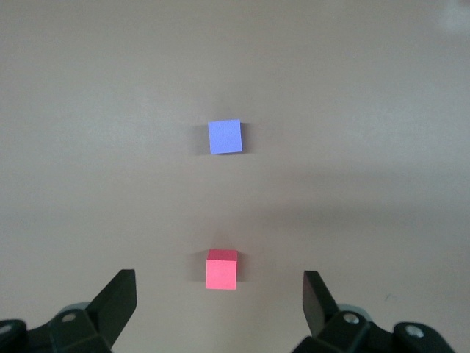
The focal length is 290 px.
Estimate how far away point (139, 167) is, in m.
0.600
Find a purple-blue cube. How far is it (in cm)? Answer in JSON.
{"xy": [225, 137], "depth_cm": 53.7}
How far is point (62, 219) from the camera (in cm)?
61.2
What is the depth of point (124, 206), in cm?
61.0
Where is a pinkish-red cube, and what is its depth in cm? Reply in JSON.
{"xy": [221, 268], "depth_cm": 56.8}
